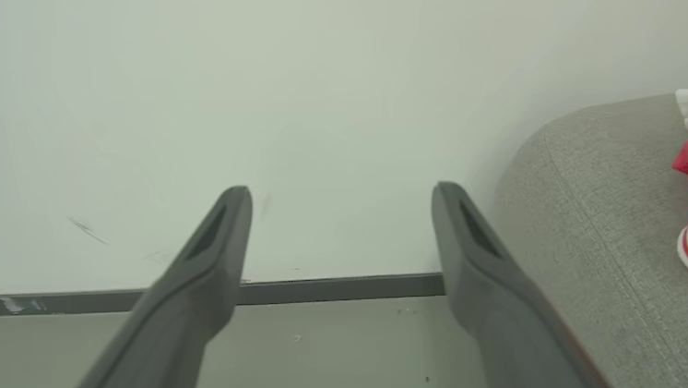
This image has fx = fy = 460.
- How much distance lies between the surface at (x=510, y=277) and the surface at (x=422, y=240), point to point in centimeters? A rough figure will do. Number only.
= 51
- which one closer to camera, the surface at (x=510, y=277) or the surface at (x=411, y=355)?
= surface at (x=510, y=277)
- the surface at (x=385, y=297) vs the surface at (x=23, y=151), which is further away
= surface at (x=385, y=297)
